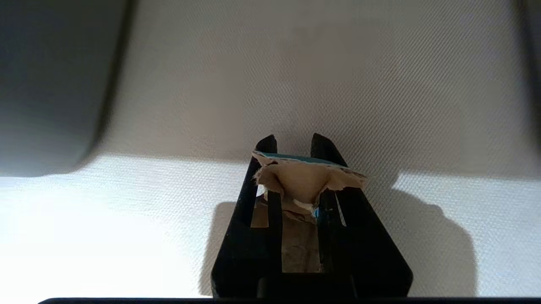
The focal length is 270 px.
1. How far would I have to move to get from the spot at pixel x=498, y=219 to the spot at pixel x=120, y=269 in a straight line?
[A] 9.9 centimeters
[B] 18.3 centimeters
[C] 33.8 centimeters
B
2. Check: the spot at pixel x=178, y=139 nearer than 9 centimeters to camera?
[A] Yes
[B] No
B
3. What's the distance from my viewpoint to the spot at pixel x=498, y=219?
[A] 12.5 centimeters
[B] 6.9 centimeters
A
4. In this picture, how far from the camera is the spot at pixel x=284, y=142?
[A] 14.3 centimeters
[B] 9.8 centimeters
A
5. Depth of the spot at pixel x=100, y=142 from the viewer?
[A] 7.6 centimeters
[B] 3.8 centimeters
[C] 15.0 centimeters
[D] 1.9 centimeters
C
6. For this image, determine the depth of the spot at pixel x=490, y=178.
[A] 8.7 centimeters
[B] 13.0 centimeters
B
